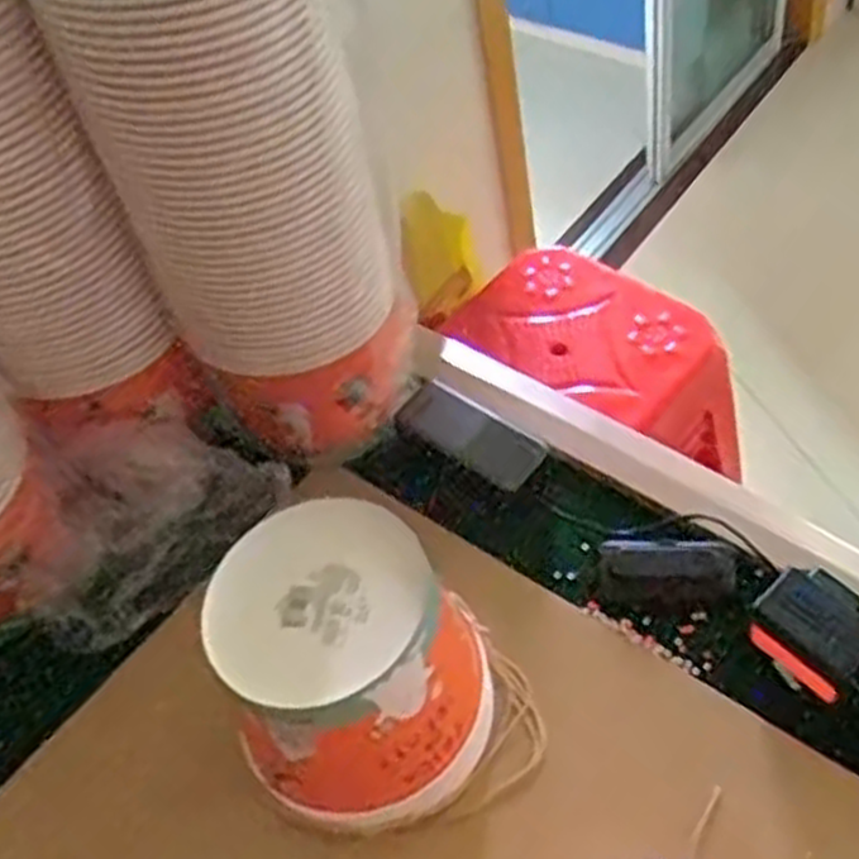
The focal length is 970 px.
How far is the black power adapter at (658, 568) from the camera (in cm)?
72.6
